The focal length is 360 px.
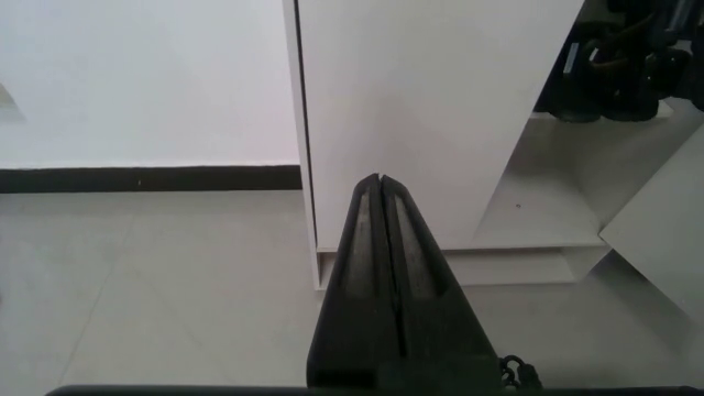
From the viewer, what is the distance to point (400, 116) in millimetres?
416

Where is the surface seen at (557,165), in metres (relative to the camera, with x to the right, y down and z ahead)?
(0.443, -0.081, 0.751)

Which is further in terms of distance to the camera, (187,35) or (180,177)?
(180,177)

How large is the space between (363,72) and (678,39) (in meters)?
0.325

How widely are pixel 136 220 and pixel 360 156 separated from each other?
2.014 feet

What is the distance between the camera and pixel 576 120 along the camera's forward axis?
1.585ft

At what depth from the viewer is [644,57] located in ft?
1.282

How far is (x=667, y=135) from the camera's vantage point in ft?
1.740

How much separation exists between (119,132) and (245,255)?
0.370 meters

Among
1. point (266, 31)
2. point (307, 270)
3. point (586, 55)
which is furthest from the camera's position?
point (307, 270)

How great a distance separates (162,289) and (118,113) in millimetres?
366

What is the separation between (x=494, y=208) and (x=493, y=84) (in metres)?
0.342

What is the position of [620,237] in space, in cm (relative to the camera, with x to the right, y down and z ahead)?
(48.0, 5.8, 61.9)

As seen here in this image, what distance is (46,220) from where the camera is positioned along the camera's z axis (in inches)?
31.45

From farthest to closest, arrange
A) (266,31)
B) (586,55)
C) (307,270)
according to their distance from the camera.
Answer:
1. (307,270)
2. (266,31)
3. (586,55)

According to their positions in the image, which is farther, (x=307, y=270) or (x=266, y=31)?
(x=307, y=270)

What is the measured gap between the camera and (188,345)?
2.130ft

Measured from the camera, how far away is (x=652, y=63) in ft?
1.269

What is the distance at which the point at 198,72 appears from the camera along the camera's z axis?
662 mm

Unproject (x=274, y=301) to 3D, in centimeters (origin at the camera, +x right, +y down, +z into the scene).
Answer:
(-14.7, 19.5, 70.8)

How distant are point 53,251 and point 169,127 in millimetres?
368

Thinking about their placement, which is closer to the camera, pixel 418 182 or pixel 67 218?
pixel 418 182

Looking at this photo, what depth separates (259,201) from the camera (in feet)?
2.783
